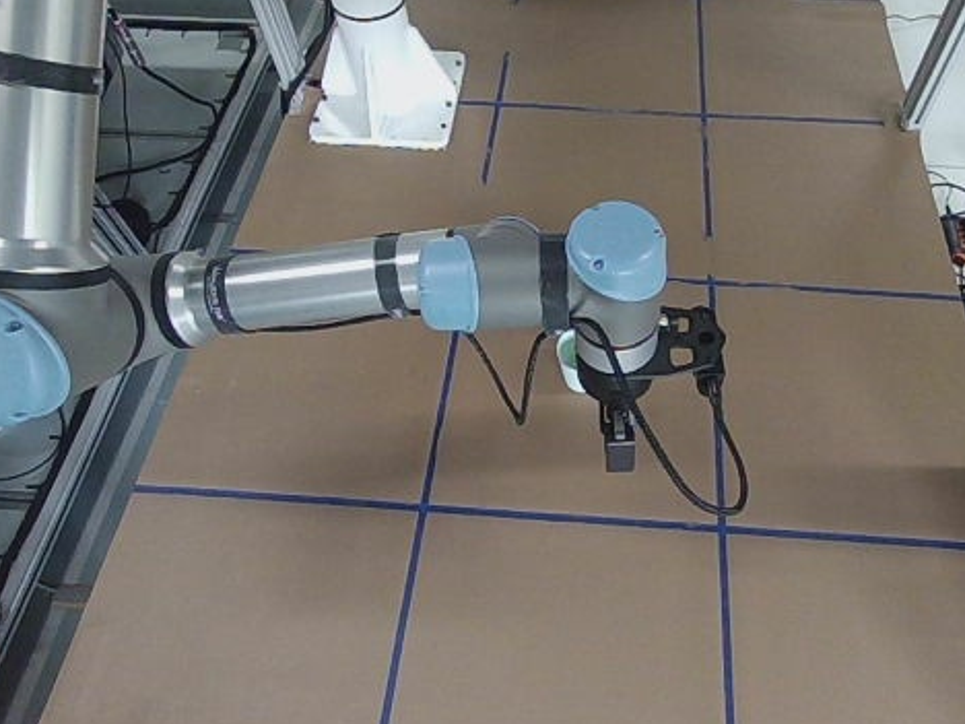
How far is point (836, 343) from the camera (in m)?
1.172
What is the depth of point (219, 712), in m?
0.884
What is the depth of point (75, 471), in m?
1.828
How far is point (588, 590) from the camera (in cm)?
96.0
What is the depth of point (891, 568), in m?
0.977
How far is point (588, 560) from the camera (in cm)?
98.4
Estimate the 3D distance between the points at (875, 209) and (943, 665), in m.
0.731
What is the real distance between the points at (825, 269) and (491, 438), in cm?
61.4
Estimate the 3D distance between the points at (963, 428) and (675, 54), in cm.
90.7
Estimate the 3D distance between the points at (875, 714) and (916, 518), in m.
0.253
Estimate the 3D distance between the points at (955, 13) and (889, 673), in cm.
99.6
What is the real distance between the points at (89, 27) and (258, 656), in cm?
72.3
